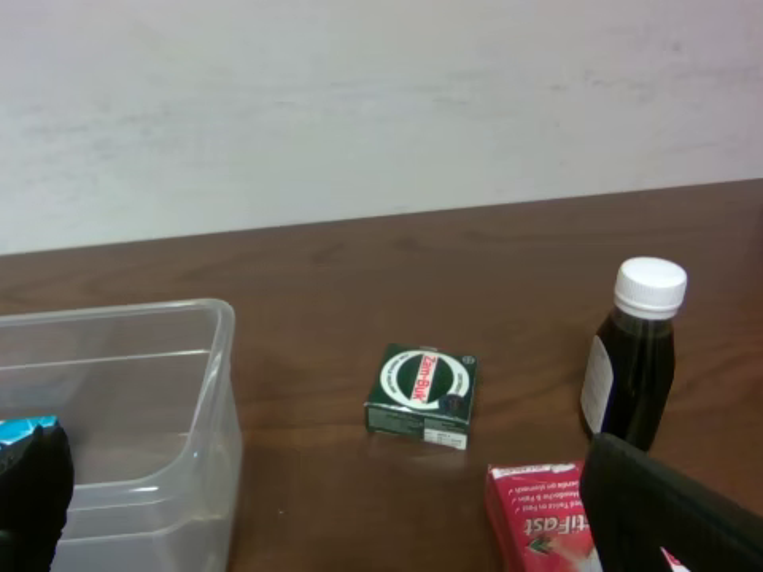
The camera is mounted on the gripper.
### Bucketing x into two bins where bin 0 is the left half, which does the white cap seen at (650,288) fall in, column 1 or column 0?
column 1

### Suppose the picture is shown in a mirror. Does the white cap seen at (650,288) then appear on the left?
yes

